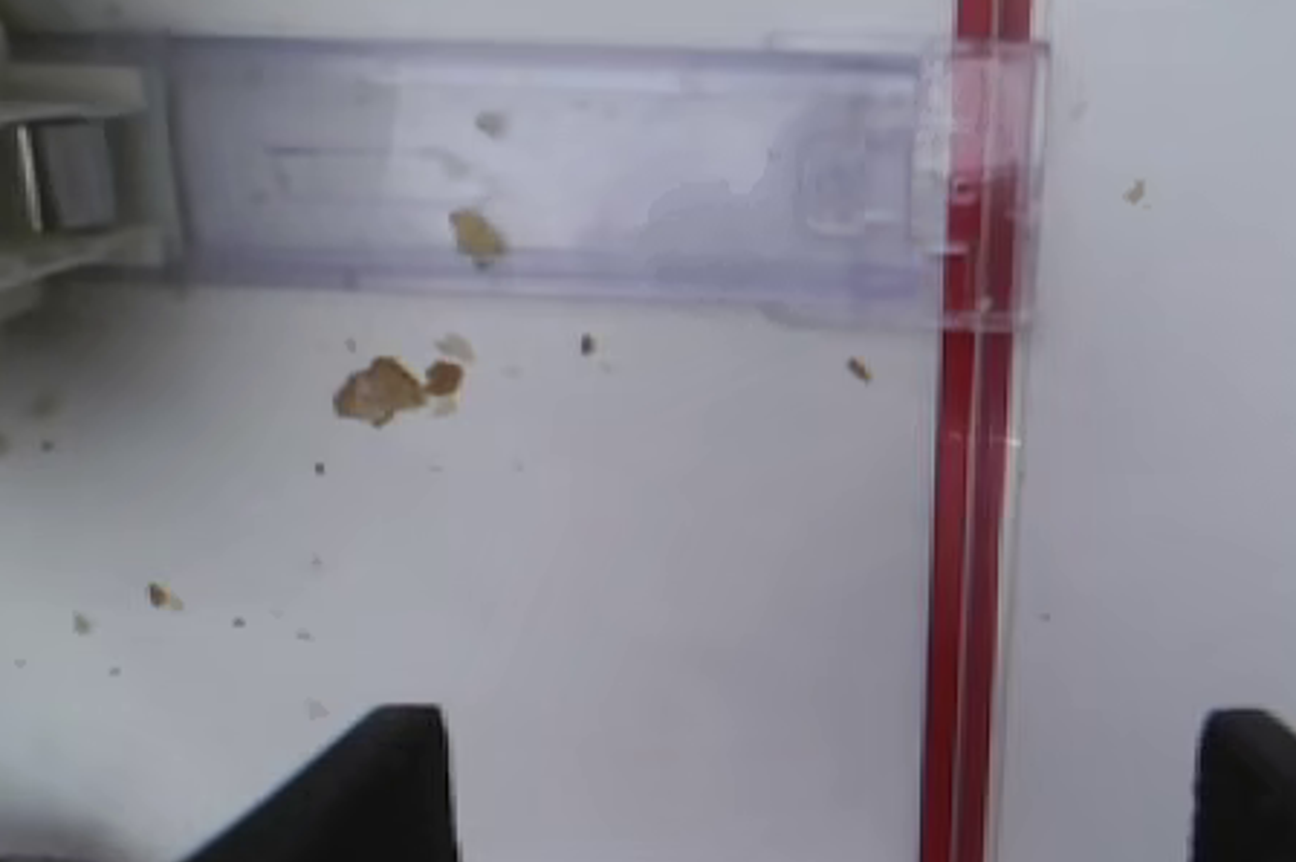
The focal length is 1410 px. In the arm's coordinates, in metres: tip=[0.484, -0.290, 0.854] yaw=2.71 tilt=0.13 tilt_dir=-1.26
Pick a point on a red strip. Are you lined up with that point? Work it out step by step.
Red strip: pixel (985, 357)
Where the gripper would land: (876, 490)
Error right in the picture ≈ 0.015 m
Error up in the picture ≈ 0.020 m
Picture right, in the arm's axes = (cos(yaw), sin(yaw)) = (cos(2.71), sin(2.71)) = (-0.908, 0.418)
Picture up, in the arm's axes = (-sin(yaw), cos(yaw)) = (-0.418, -0.908)
Move = error right × picture right + error up × picture up = 0.015 × (-0.908, 0.418) + 0.020 × (-0.418, -0.908) = (-0.022, -0.012) m
Target = tip + move = (0.484, -0.290) + (-0.022, -0.012) = (0.462, -0.302) m
Length of the move = √((-0.022)² + (-0.012)²) = 0.025 m
Lined up (within 0.02 m)? 0.025 ≥ 0.02, so no
